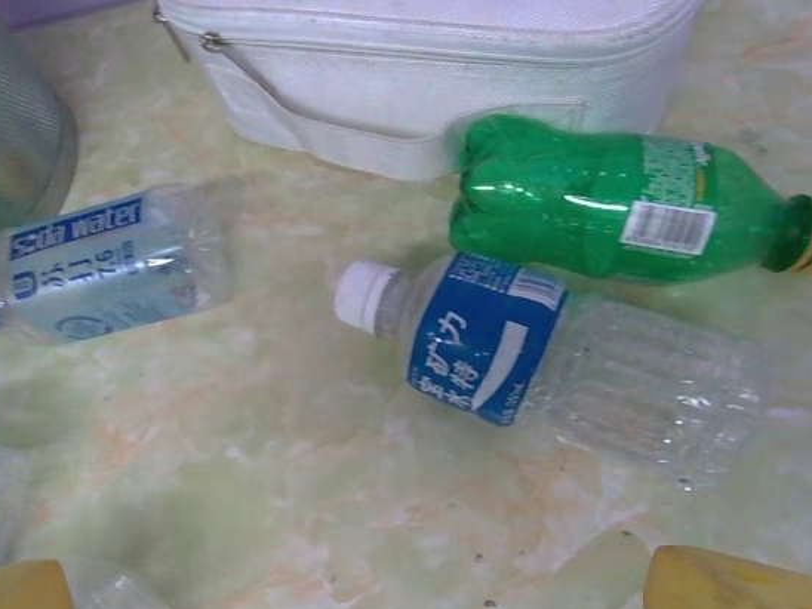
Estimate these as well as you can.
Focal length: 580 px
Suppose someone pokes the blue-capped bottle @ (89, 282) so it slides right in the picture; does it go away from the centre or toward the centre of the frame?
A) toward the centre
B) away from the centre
A
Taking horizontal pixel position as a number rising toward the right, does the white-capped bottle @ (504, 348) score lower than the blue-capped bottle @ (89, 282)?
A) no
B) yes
A
